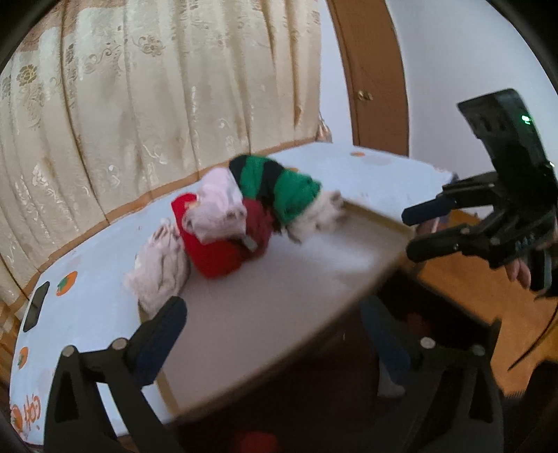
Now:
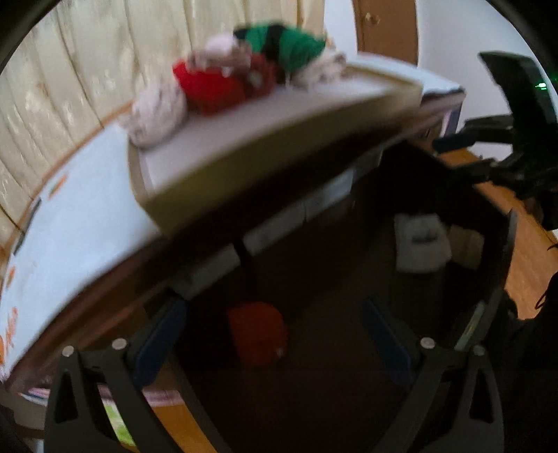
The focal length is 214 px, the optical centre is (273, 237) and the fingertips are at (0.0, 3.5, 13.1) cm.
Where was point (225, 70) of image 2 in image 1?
[221, 238]
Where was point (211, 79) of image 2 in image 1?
[208, 249]
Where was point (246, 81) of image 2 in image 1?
[242, 244]
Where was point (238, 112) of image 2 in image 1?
[236, 276]
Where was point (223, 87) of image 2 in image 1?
[220, 261]
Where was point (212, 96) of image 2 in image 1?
[211, 268]
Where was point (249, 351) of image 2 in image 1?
out of view
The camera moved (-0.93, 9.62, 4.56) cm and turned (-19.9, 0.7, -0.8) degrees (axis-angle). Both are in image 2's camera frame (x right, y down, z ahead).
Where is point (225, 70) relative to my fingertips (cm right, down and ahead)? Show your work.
In image 1: (221, 238)
Lens distortion: too large to triangulate
Depth by eye ≈ 16.3 cm
Right of the camera ≈ -4.8 cm
Down from the camera ≈ -17.0 cm
From the fingertips = (right, down, depth) - fingertips = (-4.8, -17.0, 16.3) - (0.0, 3.5, 13.1) = (-4.8, -20.5, 3.2) cm
Would the fingertips close on that exact spot? no
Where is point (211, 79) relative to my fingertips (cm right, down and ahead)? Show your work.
In image 1: (208, 249)
Lens distortion: too large to triangulate
Depth by eye ≈ 16.4 cm
Right of the camera ≈ -6.2 cm
Down from the camera ≈ -15.9 cm
From the fingertips = (right, down, depth) - fingertips = (-6.2, -15.9, 16.4) - (0.0, 3.5, 13.1) = (-6.2, -19.4, 3.3) cm
Would the fingertips close on that exact spot? no
